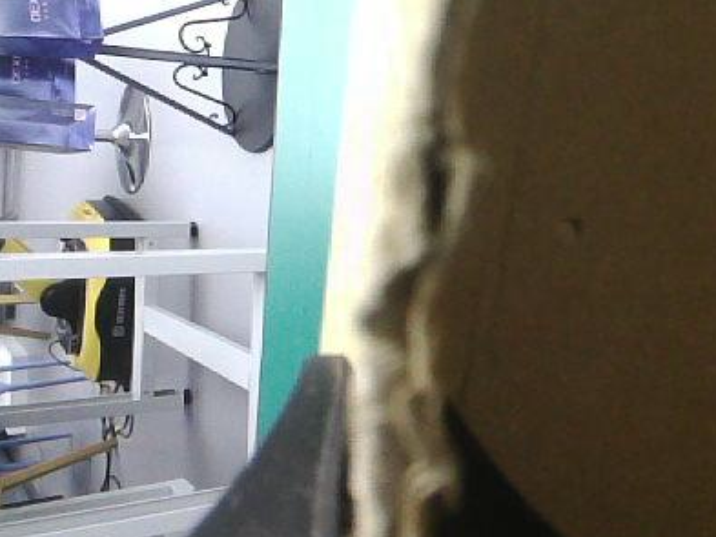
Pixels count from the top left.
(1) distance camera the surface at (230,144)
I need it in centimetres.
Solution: Approximately 284.8 centimetres.
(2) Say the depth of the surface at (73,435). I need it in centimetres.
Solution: Approximately 363.1 centimetres.
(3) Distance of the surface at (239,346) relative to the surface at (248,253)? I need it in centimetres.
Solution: Approximately 33.6 centimetres.
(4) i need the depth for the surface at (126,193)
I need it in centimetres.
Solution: Approximately 360.4 centimetres.
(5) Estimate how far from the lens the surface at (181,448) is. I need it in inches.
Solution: Approximately 128.9 inches.
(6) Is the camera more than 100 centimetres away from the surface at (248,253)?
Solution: Yes.
